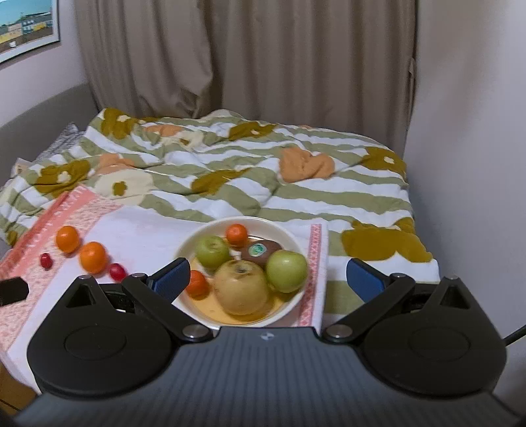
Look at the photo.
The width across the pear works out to 71 millimetres.
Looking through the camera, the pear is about 273 millimetres away.
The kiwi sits 332 millimetres from the camera.
